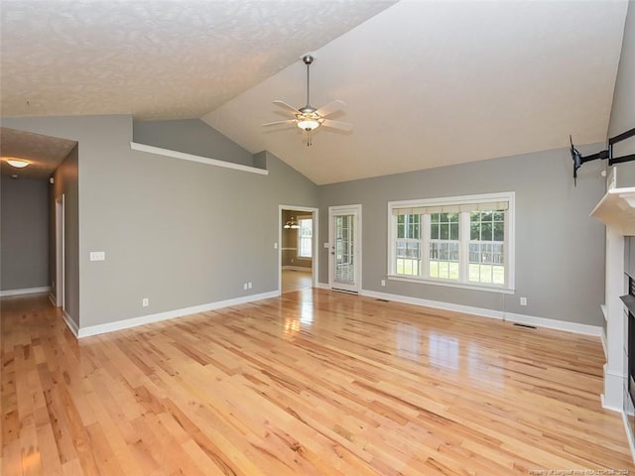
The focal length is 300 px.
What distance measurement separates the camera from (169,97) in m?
4.09

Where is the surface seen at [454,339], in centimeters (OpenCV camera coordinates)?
(185, 137, 400)

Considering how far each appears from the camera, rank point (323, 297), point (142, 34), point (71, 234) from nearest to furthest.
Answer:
1. point (142, 34)
2. point (71, 234)
3. point (323, 297)

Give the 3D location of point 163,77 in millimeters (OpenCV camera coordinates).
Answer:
(-1733, -1800, 3346)

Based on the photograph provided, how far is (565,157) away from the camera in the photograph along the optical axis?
14.3ft

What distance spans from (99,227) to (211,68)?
9.05 ft

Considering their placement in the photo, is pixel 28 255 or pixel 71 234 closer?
pixel 71 234

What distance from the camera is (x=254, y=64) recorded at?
346 cm

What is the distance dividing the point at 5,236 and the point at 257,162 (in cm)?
583

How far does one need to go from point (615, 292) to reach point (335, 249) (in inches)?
216

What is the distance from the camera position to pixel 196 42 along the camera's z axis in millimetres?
2666

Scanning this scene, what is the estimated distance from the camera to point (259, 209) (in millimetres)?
6391

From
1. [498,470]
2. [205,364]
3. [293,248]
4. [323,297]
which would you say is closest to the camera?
[498,470]

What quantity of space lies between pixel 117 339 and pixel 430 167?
19.1 feet

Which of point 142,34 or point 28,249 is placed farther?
point 28,249

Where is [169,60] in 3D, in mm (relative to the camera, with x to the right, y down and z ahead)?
(-1465, -1749, 2941)

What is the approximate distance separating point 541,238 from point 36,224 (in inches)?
405

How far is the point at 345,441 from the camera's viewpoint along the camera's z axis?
2041mm

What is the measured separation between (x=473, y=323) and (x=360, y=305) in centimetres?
199

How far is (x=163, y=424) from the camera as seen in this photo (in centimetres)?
221

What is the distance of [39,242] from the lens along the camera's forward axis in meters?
6.98

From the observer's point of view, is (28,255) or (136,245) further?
(28,255)

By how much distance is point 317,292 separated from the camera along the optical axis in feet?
23.7
